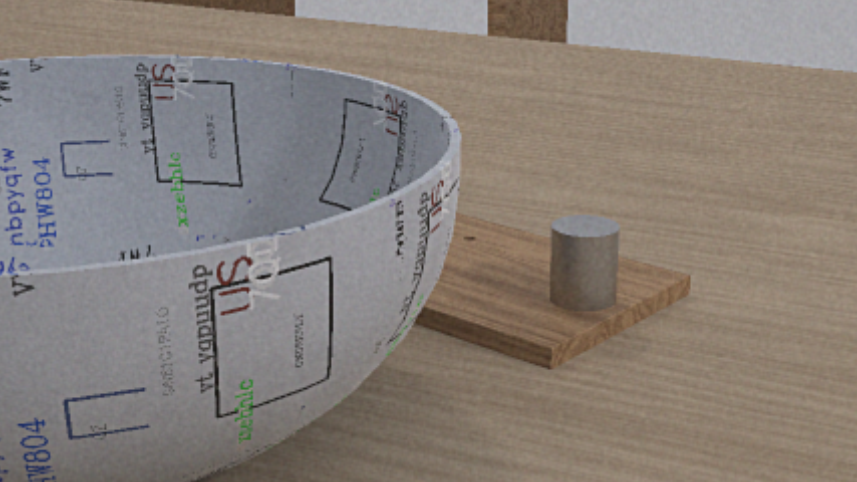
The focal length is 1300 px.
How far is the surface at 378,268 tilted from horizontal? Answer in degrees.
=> 83
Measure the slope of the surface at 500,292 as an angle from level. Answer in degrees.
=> 0
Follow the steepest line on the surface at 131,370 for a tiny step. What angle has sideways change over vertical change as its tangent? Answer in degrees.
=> 11
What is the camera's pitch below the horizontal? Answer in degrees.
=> 19
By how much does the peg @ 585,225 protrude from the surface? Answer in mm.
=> 32
